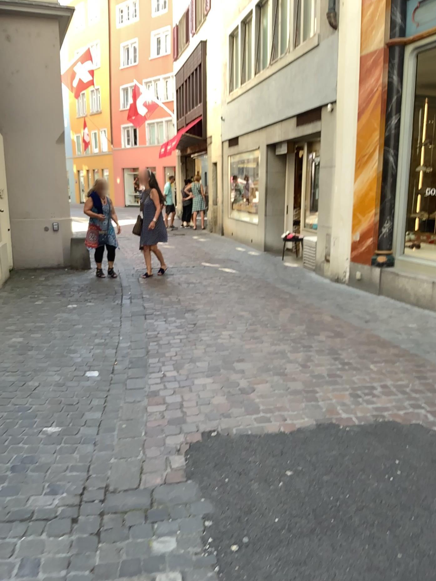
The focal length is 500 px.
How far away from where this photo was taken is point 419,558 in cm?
186

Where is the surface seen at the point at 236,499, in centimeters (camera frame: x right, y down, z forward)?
(8, 93, 222)

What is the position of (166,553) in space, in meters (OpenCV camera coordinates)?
(-0.20, 1.01, 1.92)

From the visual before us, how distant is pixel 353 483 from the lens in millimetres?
2313

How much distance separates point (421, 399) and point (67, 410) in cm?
226

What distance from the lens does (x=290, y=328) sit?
4.88 m

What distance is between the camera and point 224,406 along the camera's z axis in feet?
10.4

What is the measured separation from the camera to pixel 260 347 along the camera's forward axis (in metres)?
4.31

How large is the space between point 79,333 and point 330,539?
10.9ft

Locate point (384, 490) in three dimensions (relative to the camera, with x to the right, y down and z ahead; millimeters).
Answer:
(749, 902, 2258)

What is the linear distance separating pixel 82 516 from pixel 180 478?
0.48 meters

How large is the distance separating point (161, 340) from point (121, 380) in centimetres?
95

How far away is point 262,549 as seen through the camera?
1.93 metres

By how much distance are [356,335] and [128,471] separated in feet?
9.27

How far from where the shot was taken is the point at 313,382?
353cm

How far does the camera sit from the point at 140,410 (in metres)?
3.12

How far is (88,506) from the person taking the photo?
220cm

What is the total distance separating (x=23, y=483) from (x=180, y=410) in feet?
3.36
